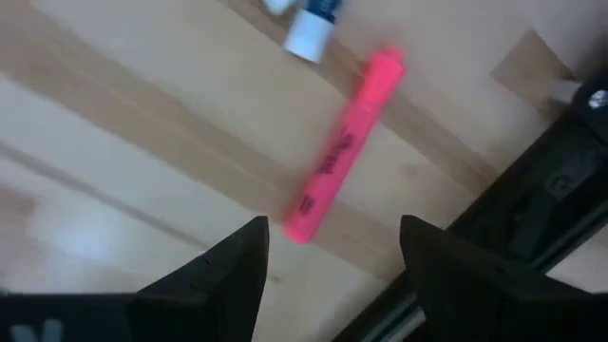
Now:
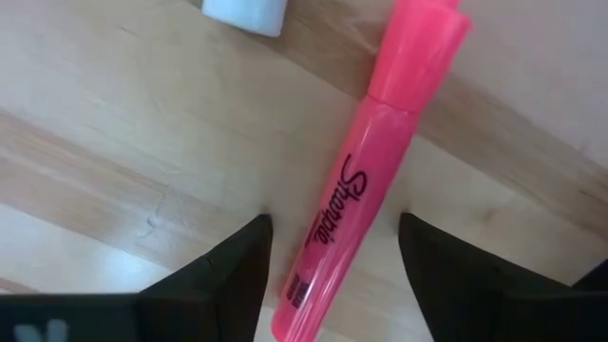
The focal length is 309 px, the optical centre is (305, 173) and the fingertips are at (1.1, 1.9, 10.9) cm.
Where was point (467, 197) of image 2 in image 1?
[400, 159]
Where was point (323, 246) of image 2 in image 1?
[325, 176]
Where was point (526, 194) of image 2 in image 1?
[431, 159]
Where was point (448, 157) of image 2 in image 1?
[392, 134]
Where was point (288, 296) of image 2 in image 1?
[300, 209]
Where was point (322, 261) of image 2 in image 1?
[323, 185]
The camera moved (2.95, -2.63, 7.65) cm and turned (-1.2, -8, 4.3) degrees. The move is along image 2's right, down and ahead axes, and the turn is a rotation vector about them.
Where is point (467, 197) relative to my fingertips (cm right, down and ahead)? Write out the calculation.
Match in image 1: (400, 159)
Lens distortion: small
With the camera's turn undone = (400, 159) rotated by (1.2, 8, -4.3) degrees = (448, 142)
Disparity in y = 142 - 197 = -55 px
Pixels from centre = 142 - 173 = -31 px
Depth = (focal length * move down - pixels from centre * move ahead) / disparity = (309 * (-2.63) - (-31) * 7.65) / (-55) = (-812.67 - (-237.15)) / (-55) = -575.52 / (-55) = 10.5 cm
Right of the camera = (x - centre x) * depth / focal length = (467 - 305) * 10.5 / 309 = 5.5 cm
Down from the camera = (y - centre y) * depth / focal length = (197 - 173) * 10.5 / 309 = 0.8 cm
Offset = (right, down, depth) - fingertips = (5.5, 0.8, 10.5) - (1.1, 1.9, 10.9) = (4.4, -1.1, -0.4) cm
If I closed now, would that point be between the fingertips? maybe
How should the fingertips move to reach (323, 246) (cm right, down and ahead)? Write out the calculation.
Match in image 1: (325, 176)
Lens distortion: small
With the camera's turn undone = (325, 176) rotated by (1.2, 8, -4.3) degrees = (369, 166)
Disparity in y = 166 - 246 = -80 px
Pixels from centre = 166 - 173 = -7 px
Depth = (focal length * move down - pixels from centre * move ahead) / disparity = (309 * (-2.63) - (-7) * 7.65) / (-80) = (-812.67 - (-53.55)) / (-80) = -759.12 / (-80) = 9.5 cm
Right of the camera = (x - centre x) * depth / focal length = (323 - 305) * 9.5 / 309 = 0.6 cm
Down from the camera = (y - centre y) * depth / focal length = (246 - 173) * 9.5 / 309 = 2.2 cm
Offset = (right, down, depth) - fingertips = (0.6, 2.2, 9.5) - (1.1, 1.9, 10.9) = (-0.5, 0.3, -1.4) cm
If I closed now, would that point be between the fingertips? yes
